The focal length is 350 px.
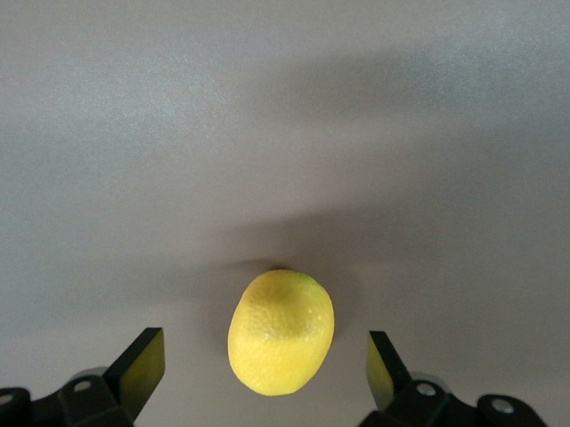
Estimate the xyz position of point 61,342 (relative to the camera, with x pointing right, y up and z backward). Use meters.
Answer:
(-0.169, -0.094, -0.254)

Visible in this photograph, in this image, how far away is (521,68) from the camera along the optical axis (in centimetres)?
19.5

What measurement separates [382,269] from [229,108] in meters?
0.144

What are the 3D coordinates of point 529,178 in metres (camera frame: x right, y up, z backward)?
(0.152, 0.024, -0.214)

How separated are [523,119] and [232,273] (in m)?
0.205

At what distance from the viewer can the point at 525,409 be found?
9.5 centimetres

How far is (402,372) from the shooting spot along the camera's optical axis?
0.385 ft

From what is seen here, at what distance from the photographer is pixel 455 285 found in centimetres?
23.8

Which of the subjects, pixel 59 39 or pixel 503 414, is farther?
pixel 59 39

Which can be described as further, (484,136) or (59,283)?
(59,283)

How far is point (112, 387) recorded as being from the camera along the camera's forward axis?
0.115 metres

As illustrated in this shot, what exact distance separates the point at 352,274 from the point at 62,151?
200 millimetres

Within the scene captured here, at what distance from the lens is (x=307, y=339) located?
18.8 cm

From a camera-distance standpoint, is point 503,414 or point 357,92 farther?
point 357,92

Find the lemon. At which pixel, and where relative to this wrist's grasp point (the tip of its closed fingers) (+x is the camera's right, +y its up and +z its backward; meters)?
[281,331], offset (0.007, 0.001, -0.021)

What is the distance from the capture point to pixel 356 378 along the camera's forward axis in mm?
264

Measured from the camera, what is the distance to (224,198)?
0.219 meters

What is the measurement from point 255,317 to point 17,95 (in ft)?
0.619
